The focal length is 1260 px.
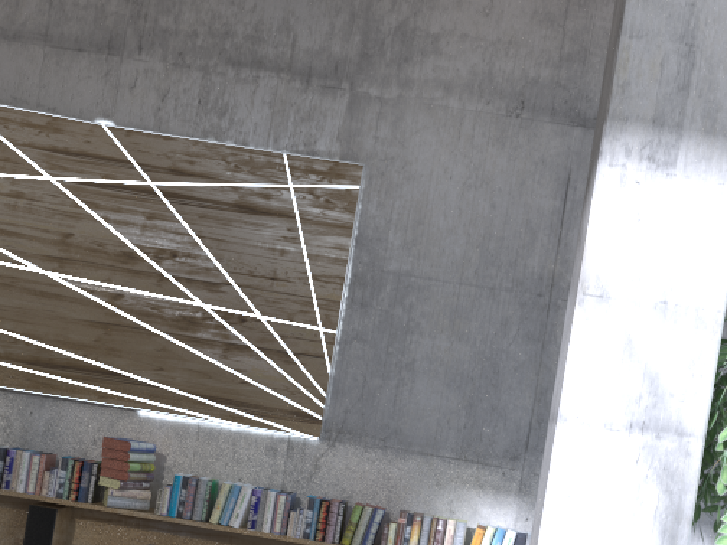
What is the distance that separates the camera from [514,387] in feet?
22.4

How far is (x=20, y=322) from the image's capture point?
7.00 metres

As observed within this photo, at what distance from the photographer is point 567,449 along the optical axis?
342 centimetres

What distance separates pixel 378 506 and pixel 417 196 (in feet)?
5.59

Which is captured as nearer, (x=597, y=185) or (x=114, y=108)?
(x=597, y=185)

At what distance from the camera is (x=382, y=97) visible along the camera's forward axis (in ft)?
23.2

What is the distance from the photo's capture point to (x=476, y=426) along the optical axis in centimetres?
682

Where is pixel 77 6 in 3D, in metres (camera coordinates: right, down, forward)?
(-1.58, -1.46, 7.29)

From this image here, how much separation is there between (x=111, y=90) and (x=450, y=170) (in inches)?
76.1

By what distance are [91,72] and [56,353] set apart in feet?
5.17

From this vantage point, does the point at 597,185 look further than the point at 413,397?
No

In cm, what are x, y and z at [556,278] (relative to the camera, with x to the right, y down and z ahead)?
(105, 4, 686)

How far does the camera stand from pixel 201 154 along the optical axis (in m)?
7.10

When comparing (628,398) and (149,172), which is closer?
(628,398)

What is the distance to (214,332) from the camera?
6.98 meters

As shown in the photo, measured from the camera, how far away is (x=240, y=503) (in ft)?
21.6

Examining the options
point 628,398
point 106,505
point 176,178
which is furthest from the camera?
point 176,178

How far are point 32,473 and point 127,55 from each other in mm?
2356

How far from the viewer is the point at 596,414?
3.42 m

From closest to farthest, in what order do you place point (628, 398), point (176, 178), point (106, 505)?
1. point (628, 398)
2. point (106, 505)
3. point (176, 178)

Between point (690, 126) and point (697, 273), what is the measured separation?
0.41 metres

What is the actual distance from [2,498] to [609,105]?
15.5 ft

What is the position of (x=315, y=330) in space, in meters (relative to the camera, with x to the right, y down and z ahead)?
(-0.26, 0.32, 6.93)
